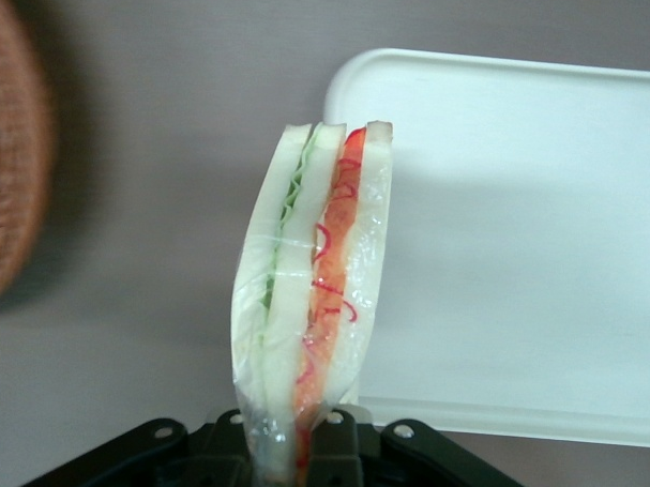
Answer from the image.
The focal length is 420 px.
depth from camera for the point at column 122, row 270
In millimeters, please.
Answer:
297 millimeters
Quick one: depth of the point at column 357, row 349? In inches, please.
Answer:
5 inches
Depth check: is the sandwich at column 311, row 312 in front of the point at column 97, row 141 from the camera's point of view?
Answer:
yes
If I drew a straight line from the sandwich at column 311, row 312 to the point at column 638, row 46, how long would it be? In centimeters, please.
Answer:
26 centimeters
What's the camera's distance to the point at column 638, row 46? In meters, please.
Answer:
0.24 meters
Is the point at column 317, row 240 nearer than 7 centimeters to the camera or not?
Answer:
no
